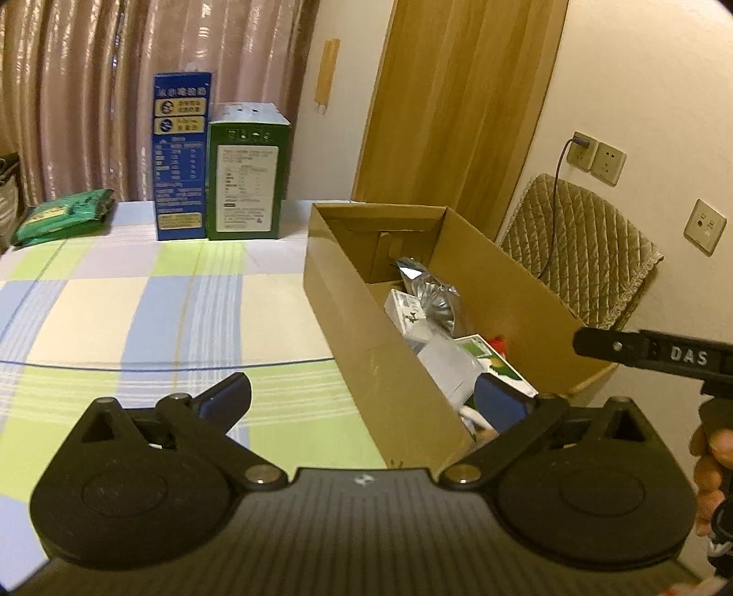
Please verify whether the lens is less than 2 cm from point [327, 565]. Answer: No
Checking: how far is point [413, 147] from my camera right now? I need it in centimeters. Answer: 74.3 cm
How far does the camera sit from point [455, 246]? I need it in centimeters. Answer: 48.9 cm
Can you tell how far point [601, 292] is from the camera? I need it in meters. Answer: 0.619 m
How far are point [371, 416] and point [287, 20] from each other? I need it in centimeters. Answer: 144.1 cm
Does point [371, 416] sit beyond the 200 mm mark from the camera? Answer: Yes
